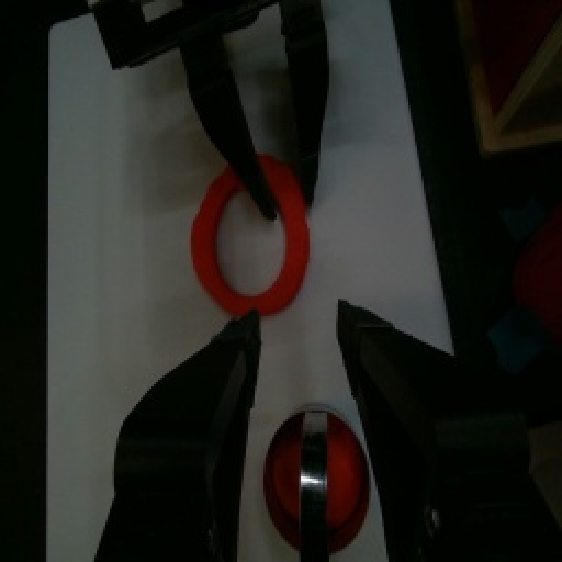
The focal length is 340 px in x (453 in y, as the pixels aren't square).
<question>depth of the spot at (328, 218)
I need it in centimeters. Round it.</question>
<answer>Approx. 22 centimeters.</answer>
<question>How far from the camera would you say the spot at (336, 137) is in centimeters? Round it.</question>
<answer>Approx. 23 centimeters.</answer>
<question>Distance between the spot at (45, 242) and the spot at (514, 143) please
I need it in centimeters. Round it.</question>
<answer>Approx. 32 centimeters.</answer>
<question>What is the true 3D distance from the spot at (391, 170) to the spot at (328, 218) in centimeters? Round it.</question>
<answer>Approx. 5 centimeters.</answer>
